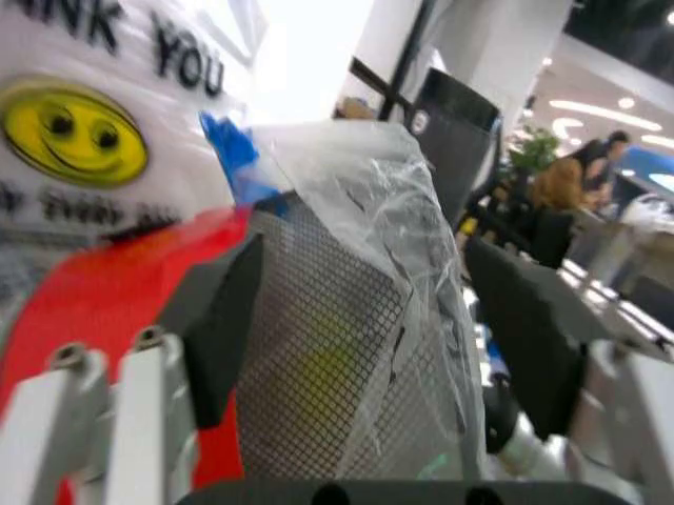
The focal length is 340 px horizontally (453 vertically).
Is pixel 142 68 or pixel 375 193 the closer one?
pixel 375 193

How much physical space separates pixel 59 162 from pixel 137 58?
102 mm

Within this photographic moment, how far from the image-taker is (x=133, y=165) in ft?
1.162

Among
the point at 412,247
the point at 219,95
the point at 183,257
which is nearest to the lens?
the point at 412,247

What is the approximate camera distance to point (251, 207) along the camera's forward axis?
22.5cm

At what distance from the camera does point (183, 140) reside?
383 mm

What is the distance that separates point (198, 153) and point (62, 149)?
0.425ft

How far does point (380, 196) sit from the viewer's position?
0.579 ft

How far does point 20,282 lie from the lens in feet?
1.062

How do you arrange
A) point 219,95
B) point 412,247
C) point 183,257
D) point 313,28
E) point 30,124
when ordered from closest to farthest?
1. point 412,247
2. point 183,257
3. point 30,124
4. point 219,95
5. point 313,28

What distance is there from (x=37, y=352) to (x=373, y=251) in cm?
20.2

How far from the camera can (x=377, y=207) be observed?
6.88 inches

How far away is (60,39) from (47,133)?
0.203 ft

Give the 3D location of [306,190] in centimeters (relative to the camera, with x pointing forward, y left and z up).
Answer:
(18.4, 1.6, 2.6)

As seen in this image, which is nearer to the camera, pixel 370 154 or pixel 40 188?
pixel 370 154

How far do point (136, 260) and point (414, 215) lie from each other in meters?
0.183

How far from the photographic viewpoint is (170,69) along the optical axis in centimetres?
34.5

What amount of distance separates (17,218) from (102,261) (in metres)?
0.146

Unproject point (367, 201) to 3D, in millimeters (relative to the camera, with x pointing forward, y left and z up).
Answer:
(177, -16, 21)

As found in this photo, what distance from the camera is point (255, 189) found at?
0.749 ft

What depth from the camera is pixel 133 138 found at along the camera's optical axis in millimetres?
345

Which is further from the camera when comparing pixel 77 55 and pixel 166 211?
pixel 166 211

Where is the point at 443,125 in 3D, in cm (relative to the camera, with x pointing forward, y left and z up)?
(78.5, -24.8, 22.5)
